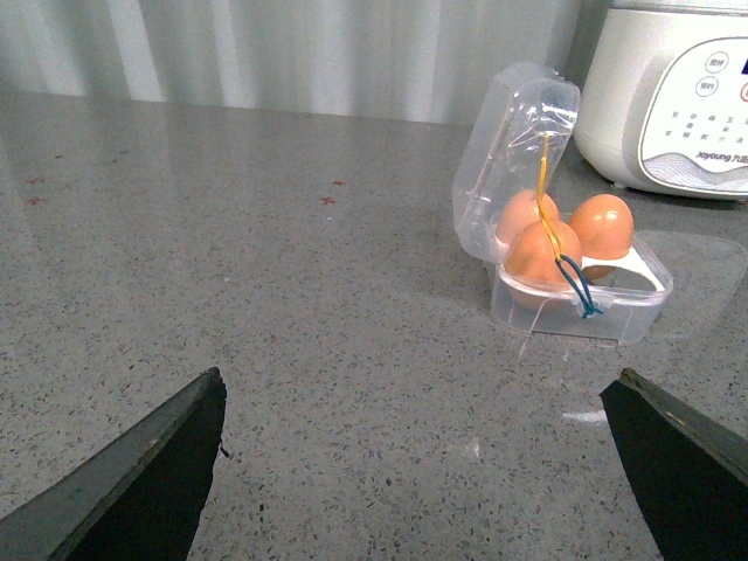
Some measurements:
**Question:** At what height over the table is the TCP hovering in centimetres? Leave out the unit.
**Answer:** 9.7

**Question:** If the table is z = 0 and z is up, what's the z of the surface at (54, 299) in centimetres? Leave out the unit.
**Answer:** 0.0

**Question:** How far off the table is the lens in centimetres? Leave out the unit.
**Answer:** 16.9

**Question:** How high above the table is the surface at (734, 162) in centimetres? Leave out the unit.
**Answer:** 5.4

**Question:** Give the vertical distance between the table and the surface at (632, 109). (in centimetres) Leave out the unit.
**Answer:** 8.7

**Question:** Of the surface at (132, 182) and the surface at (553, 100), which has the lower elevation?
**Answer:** surface at (132, 182)

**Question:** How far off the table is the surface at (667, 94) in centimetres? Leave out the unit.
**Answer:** 10.5

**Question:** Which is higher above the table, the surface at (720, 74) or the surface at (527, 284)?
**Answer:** surface at (720, 74)

